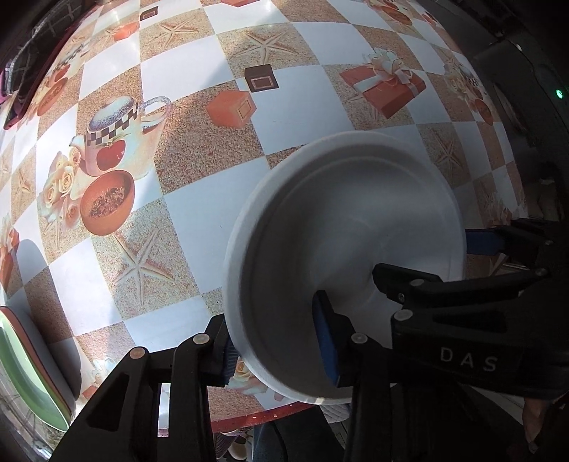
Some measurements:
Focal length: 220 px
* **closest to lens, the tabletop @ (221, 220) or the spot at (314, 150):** spot at (314, 150)
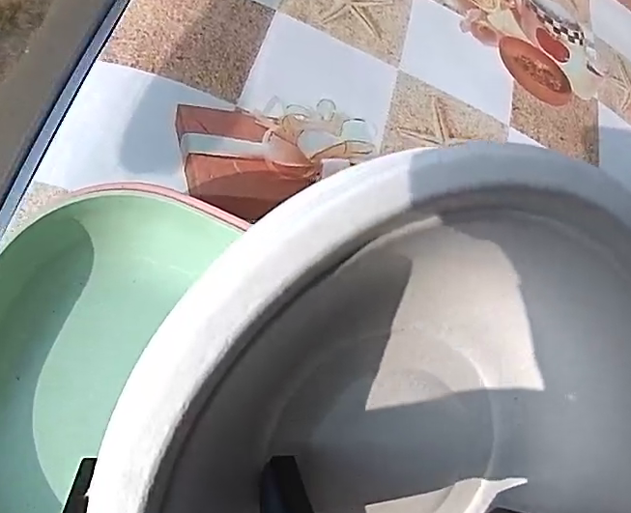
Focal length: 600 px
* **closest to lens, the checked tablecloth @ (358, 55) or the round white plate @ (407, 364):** round white plate
